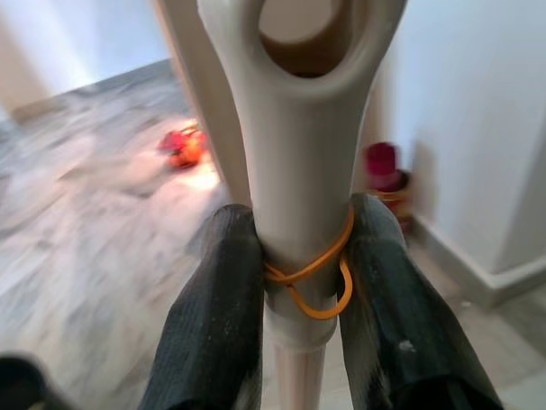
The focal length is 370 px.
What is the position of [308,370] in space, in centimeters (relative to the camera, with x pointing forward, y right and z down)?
(12.2, 1.2, 5.5)

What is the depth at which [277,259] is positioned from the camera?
8.1cm

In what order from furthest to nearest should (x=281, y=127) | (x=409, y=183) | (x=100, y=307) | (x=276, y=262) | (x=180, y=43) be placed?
(x=100, y=307) > (x=409, y=183) > (x=180, y=43) > (x=276, y=262) > (x=281, y=127)

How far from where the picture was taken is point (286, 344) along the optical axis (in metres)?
0.105

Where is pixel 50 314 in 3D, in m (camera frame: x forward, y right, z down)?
(1.115, -0.680, 0.332)

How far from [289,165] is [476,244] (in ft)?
2.983

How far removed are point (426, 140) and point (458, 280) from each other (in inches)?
14.31

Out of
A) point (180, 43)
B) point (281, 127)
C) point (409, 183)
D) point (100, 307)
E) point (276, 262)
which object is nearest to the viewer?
point (281, 127)

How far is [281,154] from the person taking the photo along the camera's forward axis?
0.212 ft

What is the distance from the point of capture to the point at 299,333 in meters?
0.099

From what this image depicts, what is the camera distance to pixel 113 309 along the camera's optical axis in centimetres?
107.6

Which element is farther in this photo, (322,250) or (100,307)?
(100,307)

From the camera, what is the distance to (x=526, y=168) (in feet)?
2.143

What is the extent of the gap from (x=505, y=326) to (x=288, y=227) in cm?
96.9

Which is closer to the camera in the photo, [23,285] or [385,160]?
[385,160]

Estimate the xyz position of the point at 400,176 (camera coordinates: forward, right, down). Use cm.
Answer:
(88.3, 30.6, -7.0)

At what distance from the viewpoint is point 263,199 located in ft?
0.241

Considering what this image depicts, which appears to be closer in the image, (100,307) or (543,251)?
(543,251)

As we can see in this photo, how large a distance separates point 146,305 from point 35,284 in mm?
458

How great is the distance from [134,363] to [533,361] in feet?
3.014

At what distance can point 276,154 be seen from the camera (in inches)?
2.55

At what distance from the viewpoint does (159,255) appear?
120.9 cm

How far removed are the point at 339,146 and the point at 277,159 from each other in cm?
1.1
